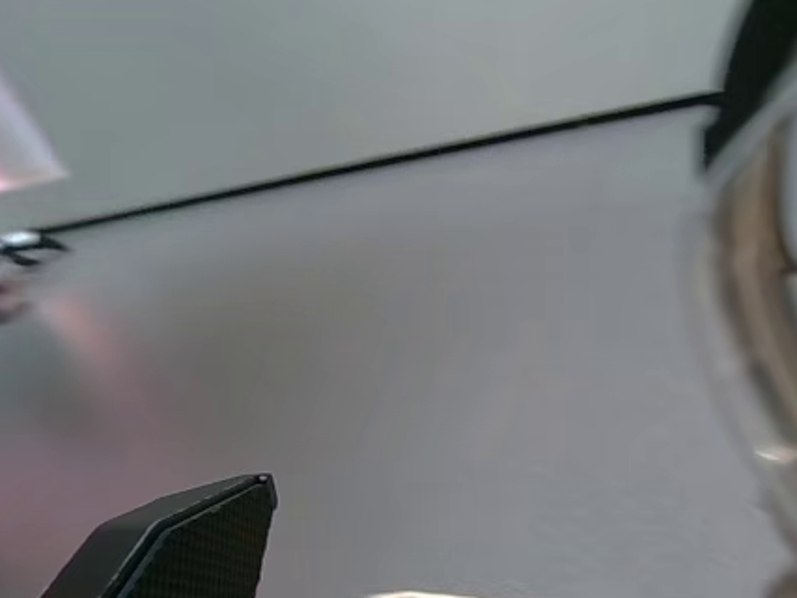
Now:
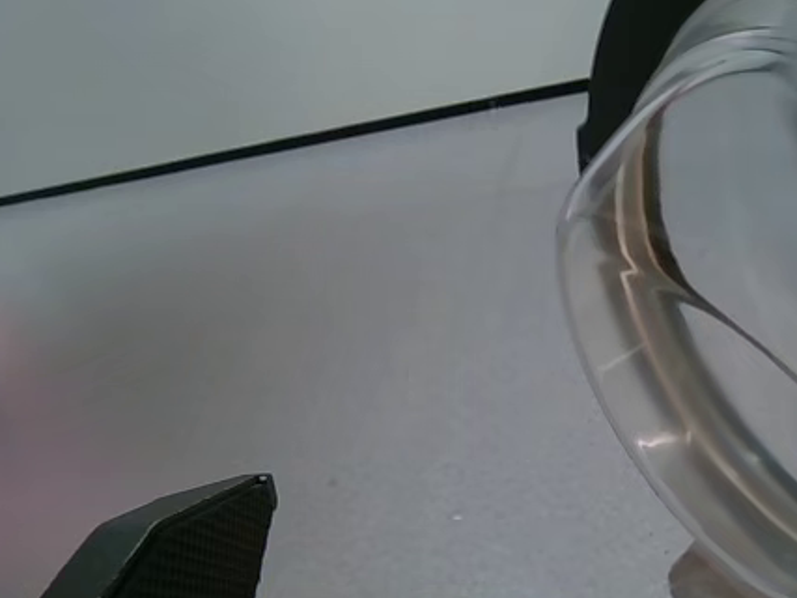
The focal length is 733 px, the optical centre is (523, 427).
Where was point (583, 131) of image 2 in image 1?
[711, 130]
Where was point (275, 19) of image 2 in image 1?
[379, 46]
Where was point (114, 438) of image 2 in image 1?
[216, 440]
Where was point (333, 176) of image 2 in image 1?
[427, 195]
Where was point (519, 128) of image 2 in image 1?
[612, 148]
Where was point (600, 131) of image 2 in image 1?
[722, 129]
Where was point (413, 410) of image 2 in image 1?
[503, 421]
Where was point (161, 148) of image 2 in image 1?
[267, 169]
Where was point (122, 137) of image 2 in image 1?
[232, 159]
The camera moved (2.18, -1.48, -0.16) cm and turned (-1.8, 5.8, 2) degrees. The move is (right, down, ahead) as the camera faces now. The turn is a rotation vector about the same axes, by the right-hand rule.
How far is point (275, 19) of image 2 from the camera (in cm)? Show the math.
In image 1: (379, 46)
Lens distortion: small
With the camera's turn undone = (379, 46) rotated by (1.8, -5.8, -2) degrees = (282, 12)
Disparity in x = 282 - 275 = 7 px, too small to triangulate
Depth by eye ≈ 174.9 cm
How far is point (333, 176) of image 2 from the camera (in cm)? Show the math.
In image 1: (427, 195)
Lens distortion: small
With the camera's turn undone = (427, 195) rotated by (1.8, -5.8, -2) degrees = (340, 170)
Disparity in x = 340 - 333 = 7 px, too small to triangulate
Depth by eye ≈ 180.2 cm
